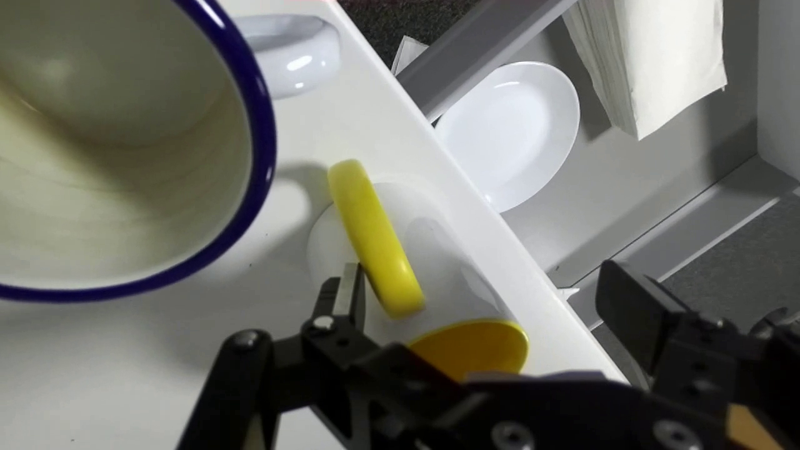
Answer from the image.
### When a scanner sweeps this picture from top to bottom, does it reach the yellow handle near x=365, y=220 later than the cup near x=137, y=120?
yes

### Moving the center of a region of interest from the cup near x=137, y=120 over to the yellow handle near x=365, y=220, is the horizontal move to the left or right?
right

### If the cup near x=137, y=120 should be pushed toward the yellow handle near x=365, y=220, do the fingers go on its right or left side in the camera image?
left

